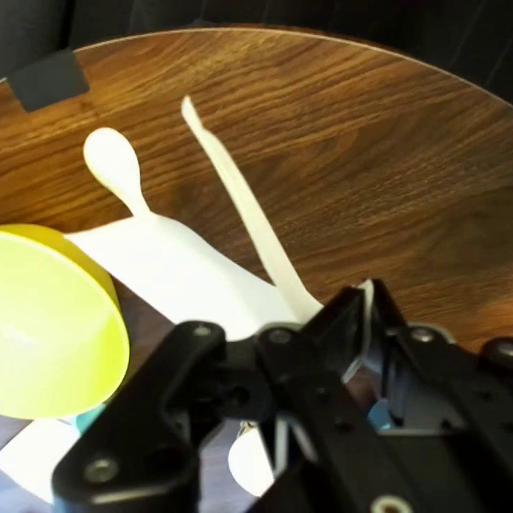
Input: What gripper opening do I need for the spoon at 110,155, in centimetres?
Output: roughly 3.2 centimetres
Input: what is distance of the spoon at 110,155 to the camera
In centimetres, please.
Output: I'd estimate 36.9 centimetres.
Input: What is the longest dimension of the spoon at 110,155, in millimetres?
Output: Estimated 70 millimetres.
